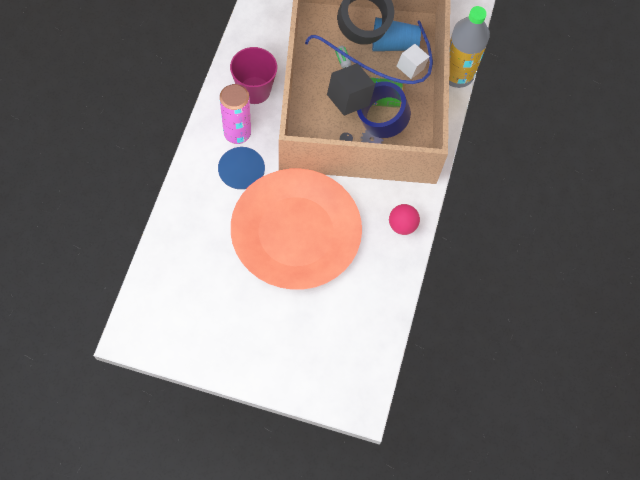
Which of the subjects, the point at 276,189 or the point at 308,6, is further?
the point at 308,6

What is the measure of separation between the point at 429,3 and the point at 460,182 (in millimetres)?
882

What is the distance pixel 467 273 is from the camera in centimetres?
244.5

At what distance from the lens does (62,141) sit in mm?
2546

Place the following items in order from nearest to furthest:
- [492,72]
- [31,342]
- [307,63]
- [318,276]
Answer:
[318,276]
[307,63]
[31,342]
[492,72]

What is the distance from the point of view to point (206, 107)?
1.675 meters

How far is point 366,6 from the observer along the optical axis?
177.5 cm

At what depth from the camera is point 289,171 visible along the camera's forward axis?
1.606 meters

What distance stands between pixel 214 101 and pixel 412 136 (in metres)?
0.391

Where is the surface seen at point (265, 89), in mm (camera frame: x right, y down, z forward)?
(-103, -284, 1629)

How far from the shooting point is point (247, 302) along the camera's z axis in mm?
1527

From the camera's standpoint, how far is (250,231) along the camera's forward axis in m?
1.570

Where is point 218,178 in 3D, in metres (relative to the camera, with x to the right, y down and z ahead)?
(-0.190, -0.115, 1.617)

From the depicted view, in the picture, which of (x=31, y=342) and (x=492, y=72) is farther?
(x=492, y=72)

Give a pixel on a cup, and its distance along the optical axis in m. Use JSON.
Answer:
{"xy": [254, 72], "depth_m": 1.690}

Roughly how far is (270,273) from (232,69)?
39.8cm

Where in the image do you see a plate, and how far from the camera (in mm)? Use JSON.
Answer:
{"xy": [296, 229], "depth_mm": 1581}

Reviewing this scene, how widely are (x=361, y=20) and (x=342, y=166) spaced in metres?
0.360

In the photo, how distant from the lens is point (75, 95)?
2.607 m
